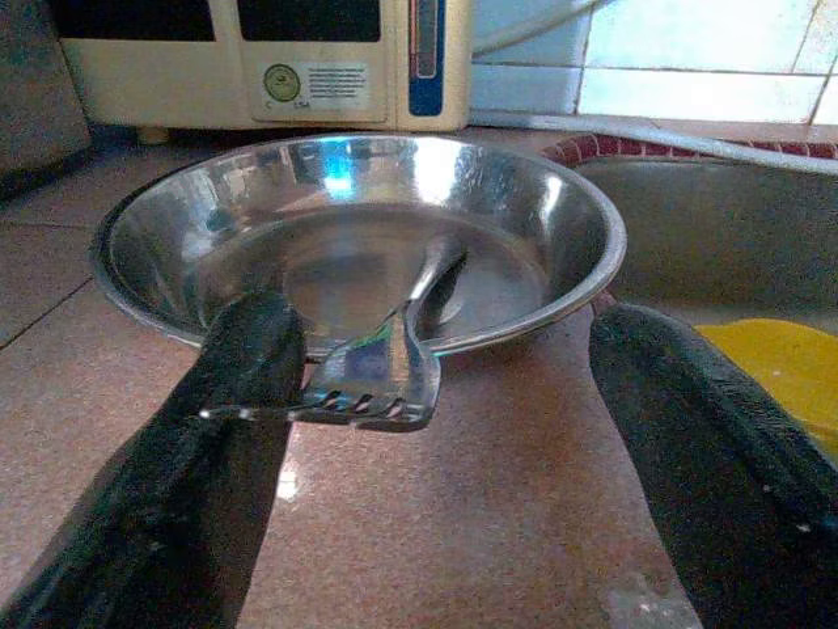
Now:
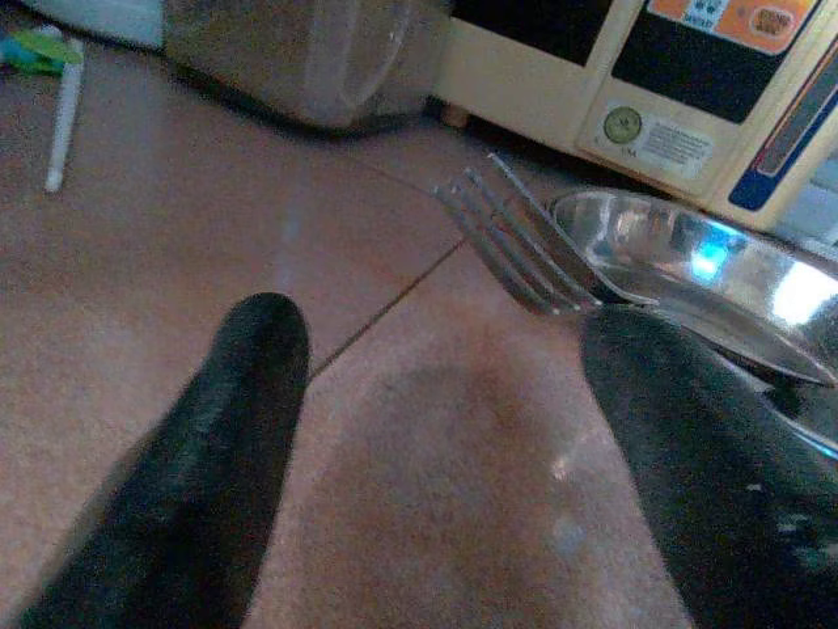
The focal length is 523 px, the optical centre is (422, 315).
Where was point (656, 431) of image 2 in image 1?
on the gripper
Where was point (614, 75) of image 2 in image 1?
[246, 38]
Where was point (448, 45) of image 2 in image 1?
[80, 68]
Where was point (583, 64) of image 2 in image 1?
[213, 39]
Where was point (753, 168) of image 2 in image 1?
[414, 76]
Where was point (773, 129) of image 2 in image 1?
[408, 34]
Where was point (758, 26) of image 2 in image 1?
out of view
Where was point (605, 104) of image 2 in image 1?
[255, 69]
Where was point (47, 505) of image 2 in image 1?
out of view
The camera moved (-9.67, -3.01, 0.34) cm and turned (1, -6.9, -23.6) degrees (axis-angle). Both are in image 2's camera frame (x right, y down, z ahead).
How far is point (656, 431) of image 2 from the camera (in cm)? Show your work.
In image 1: it moves with the camera, so can't triangulate
Depth by eye ≈ 7.7 cm
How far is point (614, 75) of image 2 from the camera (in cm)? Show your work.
In image 1: (246, 38)
Lens distortion: small
Without the rotation = (246, 38) rotated by (-1, 6.9, 23.6) degrees = (432, 21)
Parallax in x = 432 − 614 = -182 px
Pixels from centre = 432 − 422 = 10 px
Depth = (focal length × move right − pixels from centre × move ahead) ÷ parallax = (523 × (-9.67) − 10 × 0.34) ÷ (-182) = (-5057.41 − 3.4) ÷ (-182) = -5060.81 ÷ (-182) = 27.8 cm
